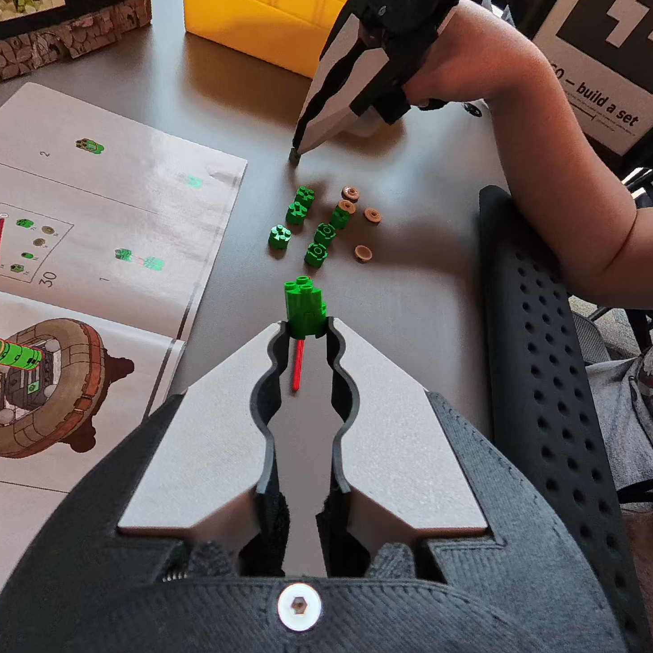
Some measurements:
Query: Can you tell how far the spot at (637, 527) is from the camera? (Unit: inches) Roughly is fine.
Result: I'd estimate 10 inches.
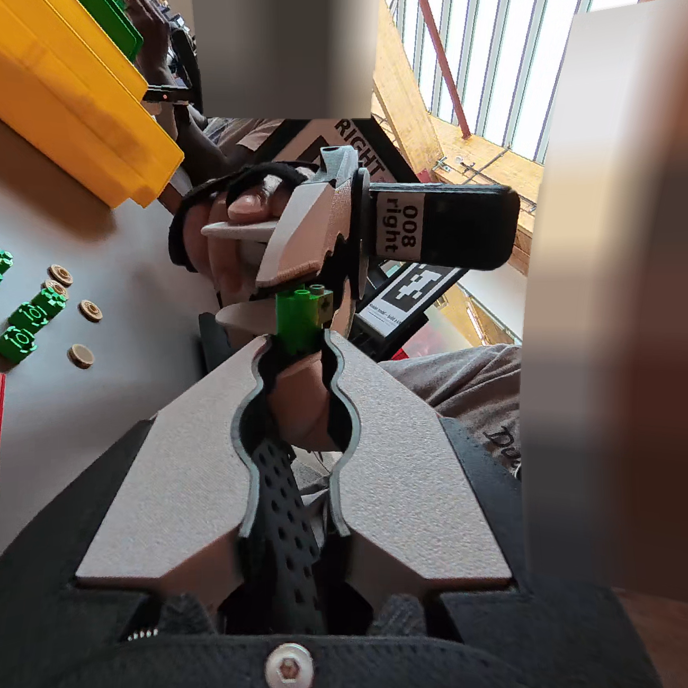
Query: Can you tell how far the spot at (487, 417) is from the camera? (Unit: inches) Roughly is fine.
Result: I'd estimate 17 inches.
